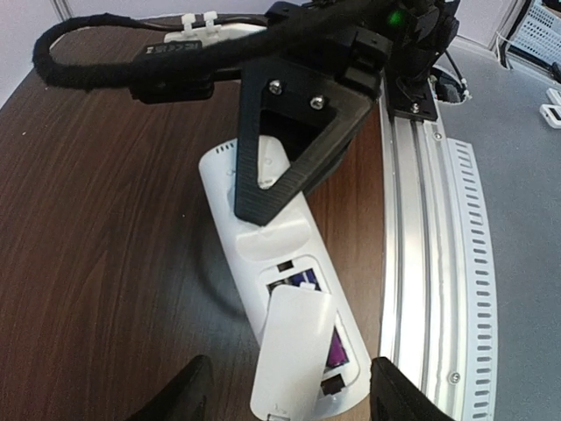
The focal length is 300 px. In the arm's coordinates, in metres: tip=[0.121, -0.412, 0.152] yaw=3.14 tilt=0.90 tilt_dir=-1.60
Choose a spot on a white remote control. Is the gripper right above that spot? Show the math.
White remote control: at (283, 253)
Going straight down, the gripper lands at: (289, 370)
Offset right in the picture ≈ -0.003 m
Offset up in the picture ≈ 0.048 m
Picture right, in the arm's axes = (cos(yaw), sin(yaw)) = (cos(3.14), sin(3.14)) = (-1.000, 0.002)
Picture up, in the arm's axes = (-sin(yaw), cos(yaw)) = (-0.002, -1.000)
Move = offset right · picture right + offset up · picture up = -0.003 · (-1.000, 0.002) + 0.048 · (-0.002, -1.000) = (0.003, -0.048) m
New position = tip + move = (0.121, -0.412) + (0.003, -0.048) = (0.124, -0.460) m
Length of the move = √(0.003² + (-0.048)²) = 0.048 m
Lined up (within 0.02 m)? 0.048 ≥ 0.02, so no
